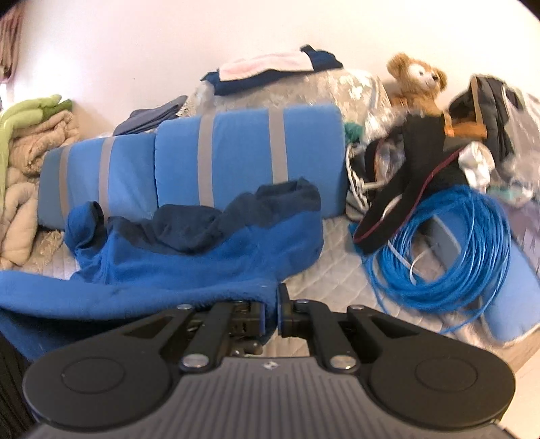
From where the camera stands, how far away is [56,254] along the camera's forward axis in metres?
0.620

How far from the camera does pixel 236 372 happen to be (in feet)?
0.173

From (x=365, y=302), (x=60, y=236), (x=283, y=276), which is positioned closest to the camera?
(x=365, y=302)

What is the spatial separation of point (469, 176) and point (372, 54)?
0.698 metres

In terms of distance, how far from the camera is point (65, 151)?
662 mm

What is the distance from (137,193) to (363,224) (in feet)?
2.198

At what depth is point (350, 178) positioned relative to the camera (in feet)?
2.067

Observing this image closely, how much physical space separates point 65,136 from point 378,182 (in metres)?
1.312

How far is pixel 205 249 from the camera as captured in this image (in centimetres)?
58.3

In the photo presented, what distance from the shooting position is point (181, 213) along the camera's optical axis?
0.665m

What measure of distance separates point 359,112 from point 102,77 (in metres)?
1.141

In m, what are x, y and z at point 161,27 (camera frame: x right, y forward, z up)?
(-0.457, 0.741, 0.860)

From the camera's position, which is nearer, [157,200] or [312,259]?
[312,259]

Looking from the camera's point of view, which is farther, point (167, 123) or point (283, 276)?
point (167, 123)

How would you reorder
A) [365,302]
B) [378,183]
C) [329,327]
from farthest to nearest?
[378,183]
[365,302]
[329,327]

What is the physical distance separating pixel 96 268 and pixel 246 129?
0.549 m

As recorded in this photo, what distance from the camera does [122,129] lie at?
2.558 ft

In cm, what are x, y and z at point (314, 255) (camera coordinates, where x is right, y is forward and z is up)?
(10.1, 54.3, -6.0)

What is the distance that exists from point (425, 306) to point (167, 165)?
750 mm

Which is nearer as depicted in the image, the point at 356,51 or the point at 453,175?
the point at 453,175

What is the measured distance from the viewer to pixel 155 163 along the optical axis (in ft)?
2.339

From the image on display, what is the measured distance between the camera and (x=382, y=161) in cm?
58.6

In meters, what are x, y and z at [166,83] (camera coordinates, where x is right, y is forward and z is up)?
(-0.429, 0.865, 0.609)
